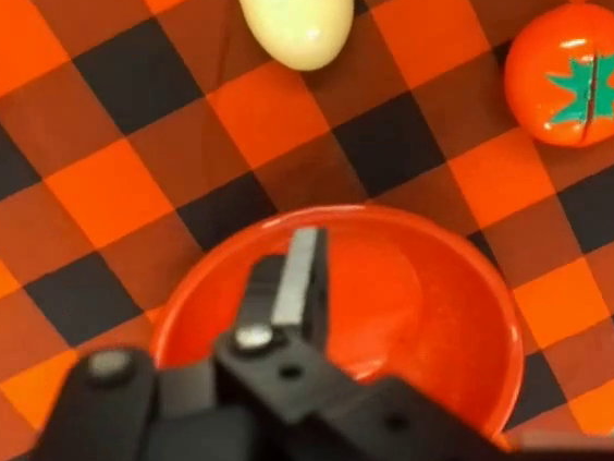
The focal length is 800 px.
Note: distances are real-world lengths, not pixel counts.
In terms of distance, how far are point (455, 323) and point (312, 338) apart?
26.8cm

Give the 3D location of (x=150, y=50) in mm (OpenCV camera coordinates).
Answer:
(-65, -76, 342)

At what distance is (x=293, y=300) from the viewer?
13.1 centimetres

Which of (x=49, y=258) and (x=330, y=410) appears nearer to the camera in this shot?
(x=330, y=410)

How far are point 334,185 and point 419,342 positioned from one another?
0.314ft

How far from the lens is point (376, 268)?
0.390 m

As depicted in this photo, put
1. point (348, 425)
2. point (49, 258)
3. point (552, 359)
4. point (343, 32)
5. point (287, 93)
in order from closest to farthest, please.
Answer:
1. point (348, 425)
2. point (343, 32)
3. point (287, 93)
4. point (49, 258)
5. point (552, 359)

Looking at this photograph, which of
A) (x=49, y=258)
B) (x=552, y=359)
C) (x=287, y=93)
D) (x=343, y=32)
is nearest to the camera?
(x=343, y=32)

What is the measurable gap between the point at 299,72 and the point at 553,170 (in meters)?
0.129

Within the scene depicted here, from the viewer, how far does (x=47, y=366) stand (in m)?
0.409

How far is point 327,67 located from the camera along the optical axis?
34.6 centimetres

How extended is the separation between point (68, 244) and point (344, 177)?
0.425 ft

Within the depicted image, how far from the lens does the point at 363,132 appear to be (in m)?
0.359

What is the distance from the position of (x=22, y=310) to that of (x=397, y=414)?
0.333 meters

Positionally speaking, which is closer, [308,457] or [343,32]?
[308,457]

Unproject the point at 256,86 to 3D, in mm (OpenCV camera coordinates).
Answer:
(-22, -63, 350)

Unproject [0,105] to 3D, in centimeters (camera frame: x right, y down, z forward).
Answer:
(-12.8, -5.4, 35.1)

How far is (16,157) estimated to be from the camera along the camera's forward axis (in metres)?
0.361

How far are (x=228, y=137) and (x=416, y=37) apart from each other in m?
0.094

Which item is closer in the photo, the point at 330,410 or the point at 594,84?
the point at 330,410

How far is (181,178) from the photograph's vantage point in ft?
1.204

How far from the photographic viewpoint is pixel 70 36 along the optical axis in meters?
0.339

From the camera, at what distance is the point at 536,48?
12.32 inches
